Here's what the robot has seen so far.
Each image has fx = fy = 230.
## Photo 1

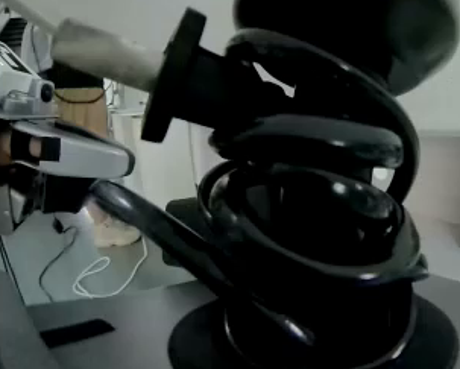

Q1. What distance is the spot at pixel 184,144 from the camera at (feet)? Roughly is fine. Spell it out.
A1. Four feet.

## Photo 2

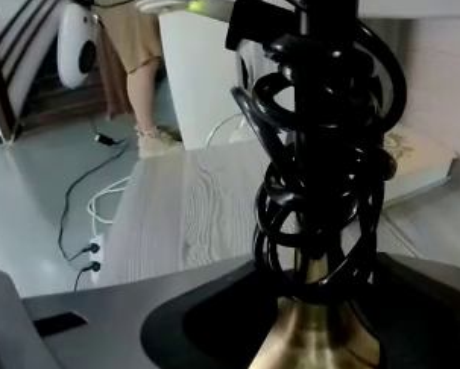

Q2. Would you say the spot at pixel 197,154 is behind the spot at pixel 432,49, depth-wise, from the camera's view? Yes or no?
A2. Yes.

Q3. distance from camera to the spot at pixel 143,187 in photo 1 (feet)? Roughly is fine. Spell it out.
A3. Four feet.

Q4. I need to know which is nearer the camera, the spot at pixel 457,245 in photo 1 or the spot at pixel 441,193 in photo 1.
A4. The spot at pixel 457,245 in photo 1.

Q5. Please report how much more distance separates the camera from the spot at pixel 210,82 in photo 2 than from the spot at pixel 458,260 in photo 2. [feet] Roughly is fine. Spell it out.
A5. Two feet.

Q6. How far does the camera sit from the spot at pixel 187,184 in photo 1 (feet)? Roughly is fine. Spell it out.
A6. Four feet.

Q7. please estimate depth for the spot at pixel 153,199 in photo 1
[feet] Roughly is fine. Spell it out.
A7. Four feet.

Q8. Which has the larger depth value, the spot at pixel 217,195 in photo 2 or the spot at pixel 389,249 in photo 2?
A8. The spot at pixel 217,195 in photo 2.

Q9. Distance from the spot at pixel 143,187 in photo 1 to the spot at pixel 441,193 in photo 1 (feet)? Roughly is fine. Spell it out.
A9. Four feet.

